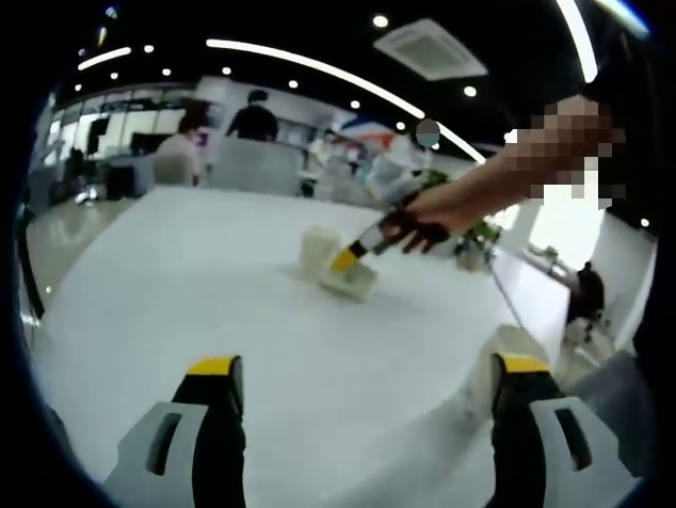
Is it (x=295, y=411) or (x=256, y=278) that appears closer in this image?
(x=295, y=411)

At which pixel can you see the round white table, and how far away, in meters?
[211, 276], 0.327 meters

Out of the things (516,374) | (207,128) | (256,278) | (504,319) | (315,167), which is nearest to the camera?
(516,374)

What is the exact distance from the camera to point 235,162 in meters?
0.949

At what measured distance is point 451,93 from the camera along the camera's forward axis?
2.759 metres

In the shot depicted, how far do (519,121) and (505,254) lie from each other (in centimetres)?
293.1

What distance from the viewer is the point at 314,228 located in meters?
0.413

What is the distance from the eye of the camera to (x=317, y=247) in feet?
1.255

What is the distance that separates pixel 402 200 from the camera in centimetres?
31.0

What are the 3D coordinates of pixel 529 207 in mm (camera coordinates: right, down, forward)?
(4299, -1115, 3732)

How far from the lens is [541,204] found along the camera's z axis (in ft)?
11.381

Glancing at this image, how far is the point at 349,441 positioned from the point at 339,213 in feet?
3.051

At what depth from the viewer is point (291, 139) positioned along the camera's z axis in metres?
4.409

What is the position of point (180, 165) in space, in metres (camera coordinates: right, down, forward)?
(-1.265, -0.693, 1.382)

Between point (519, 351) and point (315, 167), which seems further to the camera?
point (315, 167)

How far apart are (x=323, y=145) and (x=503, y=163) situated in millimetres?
4884

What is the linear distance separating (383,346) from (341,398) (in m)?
0.107

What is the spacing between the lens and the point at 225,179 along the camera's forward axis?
3.113ft
